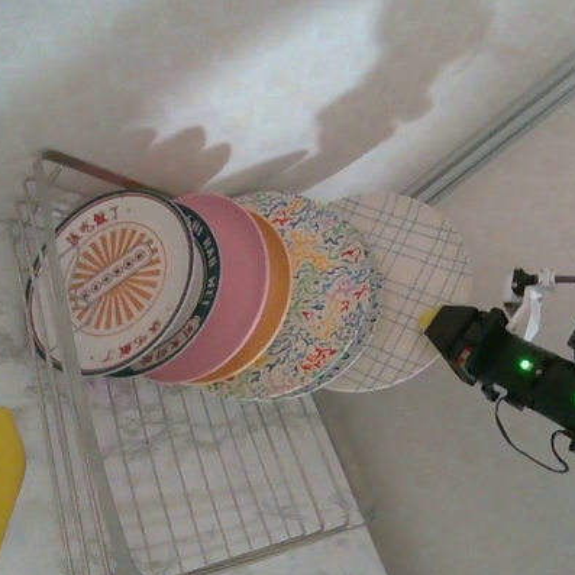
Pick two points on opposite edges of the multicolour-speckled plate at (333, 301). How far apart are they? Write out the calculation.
Actual size ~ 22.9 cm
Edges: (284, 394), (316, 202)
Size in pixels = sqrt((316 - 284)**2 + (394 - 202)**2) = 195 px
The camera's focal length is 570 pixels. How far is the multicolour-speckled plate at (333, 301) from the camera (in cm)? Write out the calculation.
Distance from the camera = focal length * actual size / size in pixels = 570 * 22.9 / 195 = 66.9 cm
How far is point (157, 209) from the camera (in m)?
0.528
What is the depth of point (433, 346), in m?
0.599
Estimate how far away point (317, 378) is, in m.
0.593
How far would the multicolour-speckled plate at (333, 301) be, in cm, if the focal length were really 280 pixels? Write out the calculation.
Distance from the camera = focal length * actual size / size in pixels = 280 * 22.9 / 195 = 32.9 cm
